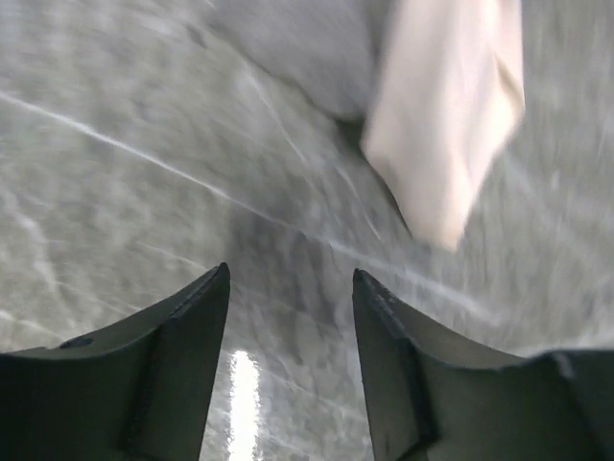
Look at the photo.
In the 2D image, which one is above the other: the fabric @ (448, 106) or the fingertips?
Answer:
The fabric @ (448, 106)
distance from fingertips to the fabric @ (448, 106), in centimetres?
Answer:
Approx. 9.9 cm
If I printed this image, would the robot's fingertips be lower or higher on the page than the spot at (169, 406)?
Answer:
Higher
